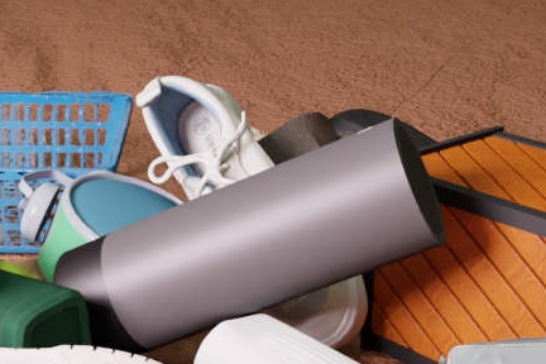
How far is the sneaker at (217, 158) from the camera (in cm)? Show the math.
Opposite edges: (143, 87), (361, 327)
Real span across the view ≈ 23.0 cm
Apparent span = √((361 − 143)² + (327 − 87)²) = 324 px
Focal length ≈ 1160 px
Distance = focal length × real span ÷ apparent span = 1160 × 23.0 ÷ 324 = 82.3 cm
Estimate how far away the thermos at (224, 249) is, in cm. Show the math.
Opposite edges: (90, 316), (429, 177)
Real span across the view ≈ 23.2 cm
Apparent span = √((429 − 90)² + (316 − 177)²) = 366 px
Distance = focal length × real span ÷ apparent span = 1160 × 23.2 ÷ 366 = 73.5 cm
